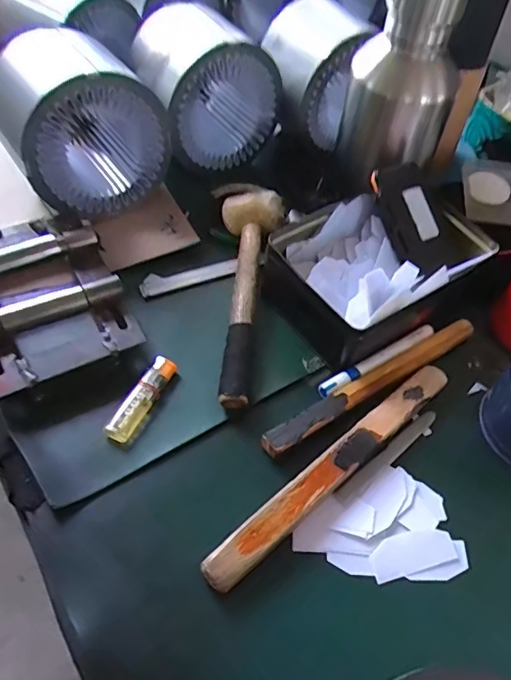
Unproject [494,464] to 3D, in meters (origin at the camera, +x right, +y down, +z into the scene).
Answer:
(0.215, 0.112, 0.441)

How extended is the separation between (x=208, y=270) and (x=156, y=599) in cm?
33.2

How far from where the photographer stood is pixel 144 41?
60.5cm

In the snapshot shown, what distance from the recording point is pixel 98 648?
1.126 ft

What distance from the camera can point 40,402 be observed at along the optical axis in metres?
0.453

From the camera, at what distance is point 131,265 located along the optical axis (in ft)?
1.838

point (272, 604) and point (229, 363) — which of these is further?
point (229, 363)

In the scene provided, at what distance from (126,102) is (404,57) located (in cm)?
30.0

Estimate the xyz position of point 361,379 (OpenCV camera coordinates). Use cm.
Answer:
(10.0, 3.7, 47.5)

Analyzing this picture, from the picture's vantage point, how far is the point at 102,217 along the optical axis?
611mm

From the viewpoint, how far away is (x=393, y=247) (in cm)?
53.5

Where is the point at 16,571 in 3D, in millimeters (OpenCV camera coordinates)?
(-519, 505, 1124)

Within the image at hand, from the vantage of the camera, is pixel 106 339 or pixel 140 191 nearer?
pixel 106 339

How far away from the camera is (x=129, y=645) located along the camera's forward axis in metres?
0.344

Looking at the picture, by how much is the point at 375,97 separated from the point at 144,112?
254 mm

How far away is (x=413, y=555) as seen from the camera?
38.7 centimetres

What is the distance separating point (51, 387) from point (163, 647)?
22.8cm

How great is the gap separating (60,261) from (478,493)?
0.455 m

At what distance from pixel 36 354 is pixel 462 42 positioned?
22.87 inches

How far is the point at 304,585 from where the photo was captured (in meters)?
0.376

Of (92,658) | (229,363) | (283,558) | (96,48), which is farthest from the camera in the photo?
(96,48)

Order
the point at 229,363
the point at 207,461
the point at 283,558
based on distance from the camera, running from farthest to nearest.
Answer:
the point at 229,363 > the point at 207,461 > the point at 283,558

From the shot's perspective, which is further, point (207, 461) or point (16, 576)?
point (16, 576)
